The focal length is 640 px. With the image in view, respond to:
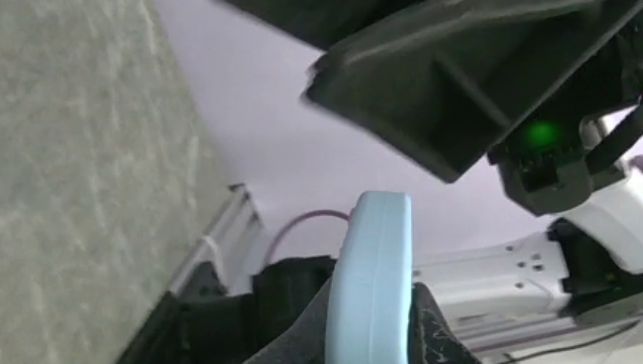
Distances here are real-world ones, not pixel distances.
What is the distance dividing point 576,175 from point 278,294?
29.2cm

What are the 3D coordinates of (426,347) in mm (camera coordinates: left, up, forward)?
(-17, -26, 97)

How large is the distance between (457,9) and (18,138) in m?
0.385

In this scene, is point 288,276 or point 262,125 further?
point 262,125

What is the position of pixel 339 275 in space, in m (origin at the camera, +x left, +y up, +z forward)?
(-0.003, -0.014, 0.097)

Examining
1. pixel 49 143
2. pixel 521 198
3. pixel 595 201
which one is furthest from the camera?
pixel 49 143

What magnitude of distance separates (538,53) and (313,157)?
2.100 feet

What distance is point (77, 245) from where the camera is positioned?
47.6 cm

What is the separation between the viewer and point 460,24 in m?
0.137

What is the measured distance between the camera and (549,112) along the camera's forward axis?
0.945 feet

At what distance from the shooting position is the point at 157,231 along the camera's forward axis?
596mm

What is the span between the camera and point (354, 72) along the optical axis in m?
0.125

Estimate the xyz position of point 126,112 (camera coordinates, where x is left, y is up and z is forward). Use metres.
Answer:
(0.171, 0.062, 0.603)

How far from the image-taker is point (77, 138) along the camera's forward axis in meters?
0.514

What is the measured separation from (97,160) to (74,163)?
3.0cm

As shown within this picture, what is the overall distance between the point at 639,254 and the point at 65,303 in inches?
16.23

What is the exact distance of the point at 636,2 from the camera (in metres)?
0.167

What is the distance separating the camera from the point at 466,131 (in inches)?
7.02

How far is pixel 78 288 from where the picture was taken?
46.5cm

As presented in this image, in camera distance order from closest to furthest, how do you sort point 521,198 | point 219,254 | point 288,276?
point 521,198
point 288,276
point 219,254

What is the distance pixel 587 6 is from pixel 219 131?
0.680 m

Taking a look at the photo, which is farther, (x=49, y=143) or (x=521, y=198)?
(x=49, y=143)

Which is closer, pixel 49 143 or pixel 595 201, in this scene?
pixel 595 201
